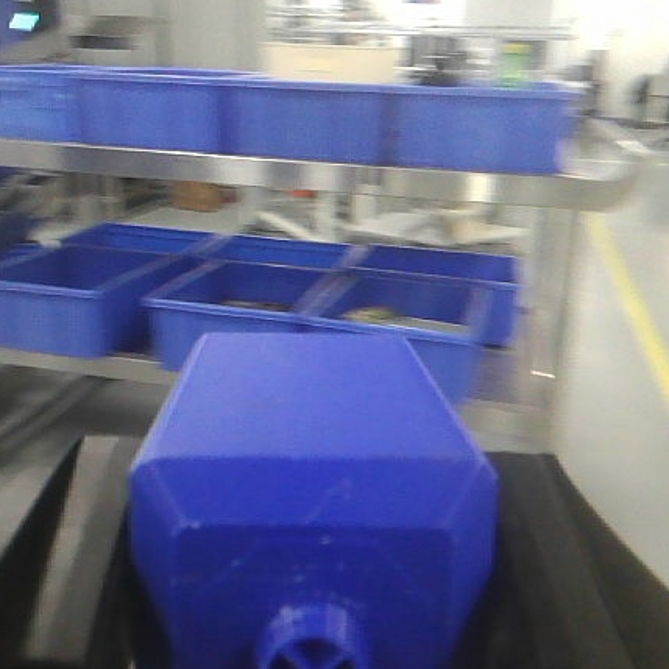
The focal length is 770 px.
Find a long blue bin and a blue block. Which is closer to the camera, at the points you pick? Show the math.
Long blue bin: pixel (189, 309), depth ≈ 170.1 cm
Blue block: pixel (314, 512), depth ≈ 8.5 cm
Compare the depths: 8.5 < 170.1
Answer: blue block
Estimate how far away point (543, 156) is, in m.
1.567
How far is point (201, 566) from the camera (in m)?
0.084
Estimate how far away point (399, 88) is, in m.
1.484
